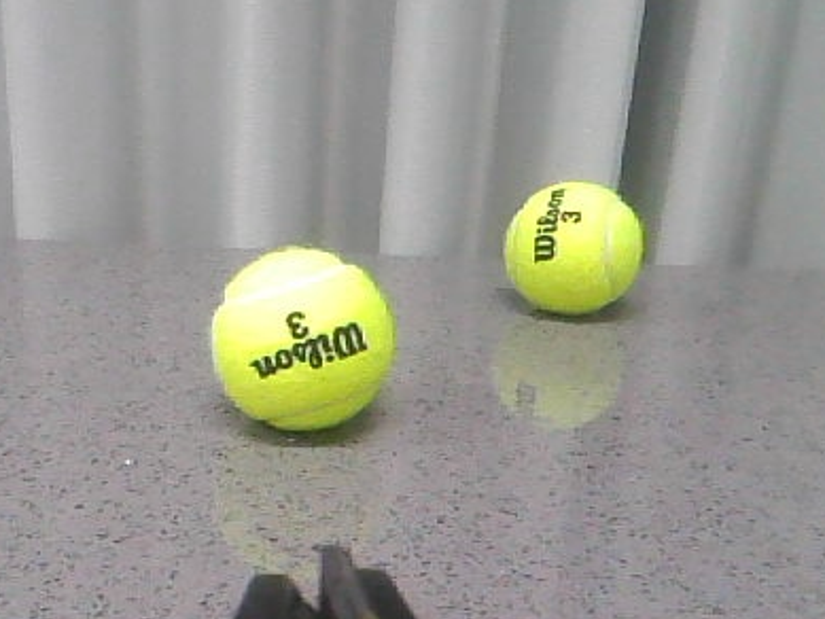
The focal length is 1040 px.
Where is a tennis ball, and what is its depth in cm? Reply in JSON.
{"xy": [302, 338], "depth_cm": 33.9}
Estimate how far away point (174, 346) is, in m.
0.45
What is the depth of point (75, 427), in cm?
37.0
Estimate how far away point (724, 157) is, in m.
0.62
